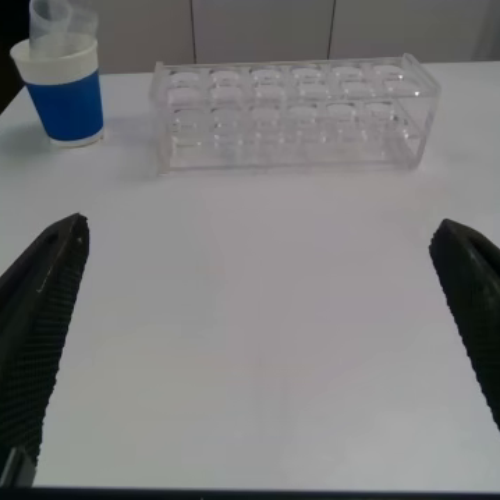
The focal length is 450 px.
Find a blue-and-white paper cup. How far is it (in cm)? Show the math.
Pixel: (60, 80)
Endpoints: (31, 95), (100, 89)
Span in the image = sqrt((100 - 31)^2 + (95 - 89)^2) = 69 px
True span: about 6.2 cm
Distance from the camera = focal length * true span / span in the image = 450 * 6.2 / 69 = 40.4 cm
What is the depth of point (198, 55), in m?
1.351
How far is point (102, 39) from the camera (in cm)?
119.0
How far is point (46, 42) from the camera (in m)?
0.380
